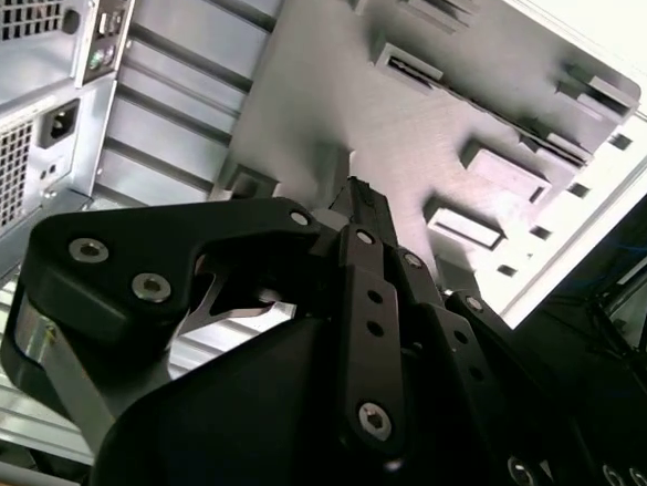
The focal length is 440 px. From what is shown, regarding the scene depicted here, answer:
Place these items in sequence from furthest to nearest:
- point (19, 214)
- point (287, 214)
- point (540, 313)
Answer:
point (540, 313) > point (19, 214) > point (287, 214)

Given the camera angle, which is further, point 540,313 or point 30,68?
point 540,313

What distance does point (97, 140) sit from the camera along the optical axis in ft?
0.952

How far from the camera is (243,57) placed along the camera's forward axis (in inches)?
10.49

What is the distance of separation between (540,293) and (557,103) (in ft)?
0.518

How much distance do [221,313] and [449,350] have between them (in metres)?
0.054

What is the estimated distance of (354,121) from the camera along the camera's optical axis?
278mm

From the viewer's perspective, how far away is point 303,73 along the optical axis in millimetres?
265

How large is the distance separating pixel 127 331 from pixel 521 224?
0.299m

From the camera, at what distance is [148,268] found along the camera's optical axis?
3.15 inches

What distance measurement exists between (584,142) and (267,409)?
289mm

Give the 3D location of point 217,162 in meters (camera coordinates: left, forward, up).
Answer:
(0.074, 0.305, 0.056)

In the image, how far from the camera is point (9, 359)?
8.6 centimetres

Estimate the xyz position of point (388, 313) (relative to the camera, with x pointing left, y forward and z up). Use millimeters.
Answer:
(-14, 94, -15)

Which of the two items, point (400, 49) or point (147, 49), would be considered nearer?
point (400, 49)

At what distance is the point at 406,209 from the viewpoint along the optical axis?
310 millimetres

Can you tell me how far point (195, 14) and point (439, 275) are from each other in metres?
0.232

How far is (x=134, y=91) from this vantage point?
28.3 cm

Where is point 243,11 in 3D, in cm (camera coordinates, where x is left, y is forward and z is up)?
(4.7, 25.4, 13.6)

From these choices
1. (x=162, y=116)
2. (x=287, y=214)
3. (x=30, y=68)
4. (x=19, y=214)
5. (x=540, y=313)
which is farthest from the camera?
(x=540, y=313)

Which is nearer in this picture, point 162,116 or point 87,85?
point 87,85

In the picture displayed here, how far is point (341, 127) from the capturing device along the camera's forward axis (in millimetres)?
281

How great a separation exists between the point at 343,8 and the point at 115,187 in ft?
0.666
